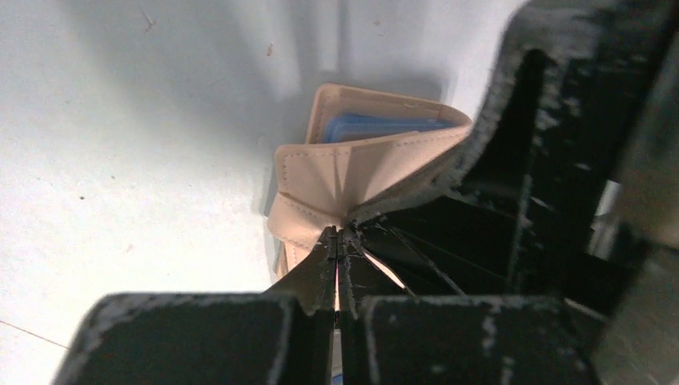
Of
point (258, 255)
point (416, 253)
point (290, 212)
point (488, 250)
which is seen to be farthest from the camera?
point (258, 255)

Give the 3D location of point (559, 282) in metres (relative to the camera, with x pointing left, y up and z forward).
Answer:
(-0.043, -0.018, 0.068)

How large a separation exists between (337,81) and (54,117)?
3.64 inches

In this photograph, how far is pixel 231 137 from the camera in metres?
0.129

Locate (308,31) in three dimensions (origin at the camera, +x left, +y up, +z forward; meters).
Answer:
(0.011, 0.055, 0.117)

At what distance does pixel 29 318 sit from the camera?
14.0 cm

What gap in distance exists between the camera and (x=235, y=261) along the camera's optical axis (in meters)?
0.163

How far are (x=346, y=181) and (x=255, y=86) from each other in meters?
0.050

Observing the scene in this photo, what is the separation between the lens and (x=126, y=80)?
10.6 cm

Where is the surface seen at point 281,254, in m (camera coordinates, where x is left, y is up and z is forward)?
(0.030, -0.030, 0.171)

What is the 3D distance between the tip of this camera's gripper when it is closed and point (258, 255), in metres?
0.044

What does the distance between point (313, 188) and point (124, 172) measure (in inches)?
2.70

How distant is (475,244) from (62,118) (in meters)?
0.131

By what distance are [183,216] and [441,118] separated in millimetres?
118

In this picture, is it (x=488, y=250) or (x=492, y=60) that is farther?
(x=492, y=60)

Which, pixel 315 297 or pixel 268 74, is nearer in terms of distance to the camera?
pixel 315 297

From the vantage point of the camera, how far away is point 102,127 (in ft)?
0.363

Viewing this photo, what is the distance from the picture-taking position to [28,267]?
5.03 inches

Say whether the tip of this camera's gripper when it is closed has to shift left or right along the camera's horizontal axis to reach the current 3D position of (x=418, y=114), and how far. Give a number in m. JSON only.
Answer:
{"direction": "right", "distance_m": 0.035}

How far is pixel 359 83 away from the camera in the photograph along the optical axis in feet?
0.444

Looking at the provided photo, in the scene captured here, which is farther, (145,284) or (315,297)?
(145,284)

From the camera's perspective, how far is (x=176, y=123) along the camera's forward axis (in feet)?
0.389

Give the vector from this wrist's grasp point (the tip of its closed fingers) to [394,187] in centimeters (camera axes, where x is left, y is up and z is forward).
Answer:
(-2.1, 2.1, -1.9)

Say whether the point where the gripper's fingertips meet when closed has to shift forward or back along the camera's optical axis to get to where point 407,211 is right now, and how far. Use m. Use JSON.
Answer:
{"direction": "back", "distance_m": 0.032}

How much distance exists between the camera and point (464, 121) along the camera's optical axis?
0.151 meters

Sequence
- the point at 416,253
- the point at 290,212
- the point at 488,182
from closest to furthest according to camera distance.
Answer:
the point at 488,182, the point at 416,253, the point at 290,212

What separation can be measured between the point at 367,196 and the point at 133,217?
9.3cm
